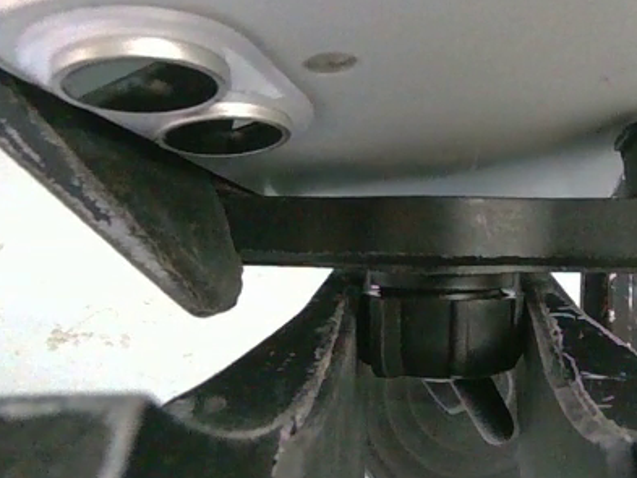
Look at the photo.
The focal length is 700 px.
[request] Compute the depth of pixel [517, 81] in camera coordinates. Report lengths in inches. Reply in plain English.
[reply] Seen from the camera, pixel [517, 81] lies at a depth of 3.1 in.
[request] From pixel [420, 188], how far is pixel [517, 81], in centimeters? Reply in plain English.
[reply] The segment joining pixel [420, 188] and pixel [517, 81] has a length of 4.2 cm.
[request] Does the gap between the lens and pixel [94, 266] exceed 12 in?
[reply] Yes.
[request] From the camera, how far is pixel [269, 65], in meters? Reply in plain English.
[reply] In this image, the depth of pixel [269, 65] is roughly 0.073 m.
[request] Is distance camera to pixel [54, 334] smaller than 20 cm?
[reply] No.
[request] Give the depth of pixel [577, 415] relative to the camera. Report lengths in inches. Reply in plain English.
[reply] Looking through the camera, pixel [577, 415] is about 2.6 in away.
